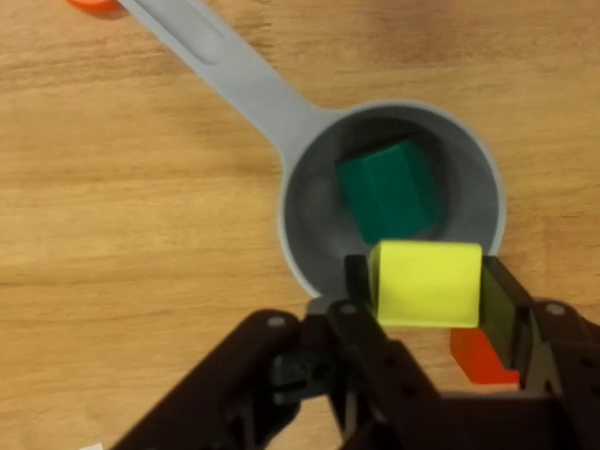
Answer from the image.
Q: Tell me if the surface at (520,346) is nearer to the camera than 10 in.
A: Yes
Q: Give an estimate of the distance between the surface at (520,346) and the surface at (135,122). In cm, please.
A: 19.0 cm
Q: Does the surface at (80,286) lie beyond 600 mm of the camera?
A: No
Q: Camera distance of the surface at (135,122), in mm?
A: 232 mm
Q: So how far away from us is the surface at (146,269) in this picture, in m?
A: 0.243 m
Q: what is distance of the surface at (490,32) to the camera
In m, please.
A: 0.222 m
